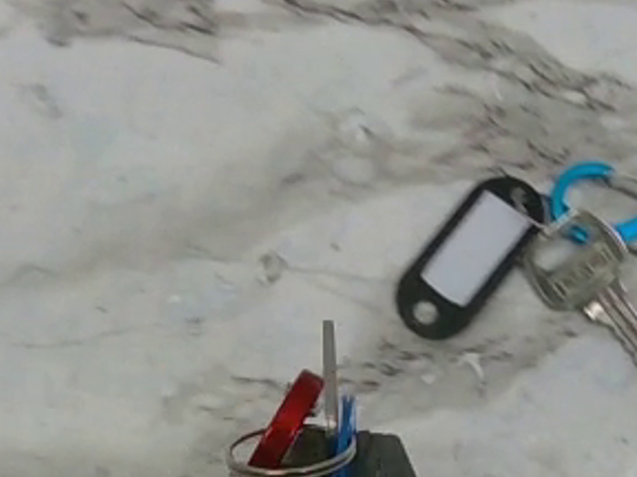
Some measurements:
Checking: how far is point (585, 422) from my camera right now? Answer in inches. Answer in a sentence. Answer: Along the camera's viewing axis, point (585, 422) is 8.4 in out.
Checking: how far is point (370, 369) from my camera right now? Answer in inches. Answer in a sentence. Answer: Along the camera's viewing axis, point (370, 369) is 8.7 in out.
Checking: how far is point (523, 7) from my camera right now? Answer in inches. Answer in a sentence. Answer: Along the camera's viewing axis, point (523, 7) is 9.8 in out.
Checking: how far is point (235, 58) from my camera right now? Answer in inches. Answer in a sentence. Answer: Along the camera's viewing axis, point (235, 58) is 9.9 in out.
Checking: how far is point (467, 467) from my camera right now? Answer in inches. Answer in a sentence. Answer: Along the camera's viewing axis, point (467, 467) is 8.3 in out.
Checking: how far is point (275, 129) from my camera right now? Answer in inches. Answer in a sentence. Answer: Along the camera's viewing axis, point (275, 129) is 9.6 in out.
